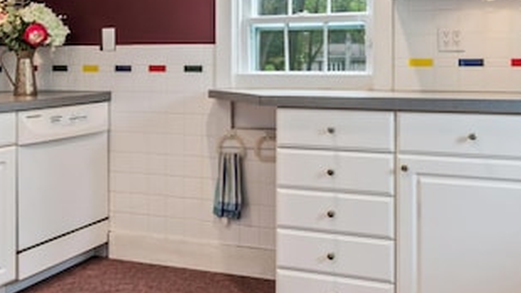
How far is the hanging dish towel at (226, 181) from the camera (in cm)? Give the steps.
Edges: (233, 151), (227, 220)
Actual size ≈ 35.2 cm
Size in pixels = sqrt((233 - 227)^2 + (220 - 151)^2) = 69 px
Focal length ≈ 580 px
Distance from the camera = focal length * actual size / size in pixels = 580 * 35.2 / 69 = 295.9 cm
